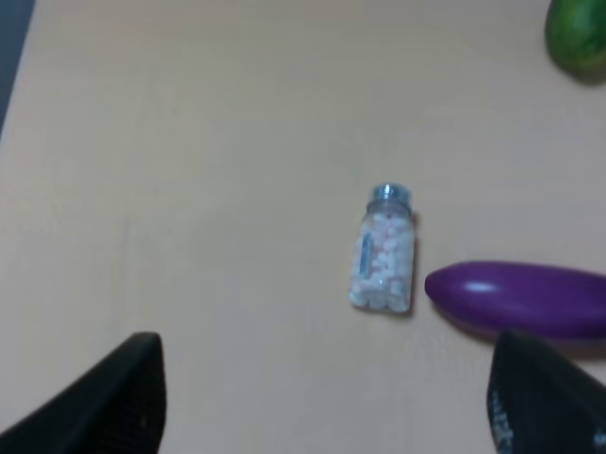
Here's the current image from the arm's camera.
Report the depth value at pixel 70,150. In cm, please. Digits only. 46.5
Judging from the image, how far is the purple eggplant @ 521,298 from pixel 83,215 in cm? Digits only. 31.4
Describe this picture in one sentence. A small clear bottle of white pieces sits on a pale surface near a shiny purple object, with part of a green object in the top corner and dark gripper fingers at the bottom.
Compare the depth of the purple eggplant @ 521,298 and pixel 543,74. Which is farther? pixel 543,74
Which is the closer of the two, pixel 234,145 or pixel 158,288? pixel 158,288
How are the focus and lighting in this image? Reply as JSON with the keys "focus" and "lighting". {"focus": "slightly soft", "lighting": "even and fairly dim"}
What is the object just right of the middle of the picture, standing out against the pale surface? A small clear bottle of white pieces
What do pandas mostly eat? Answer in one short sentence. Giant pandas mostly eat bamboo.
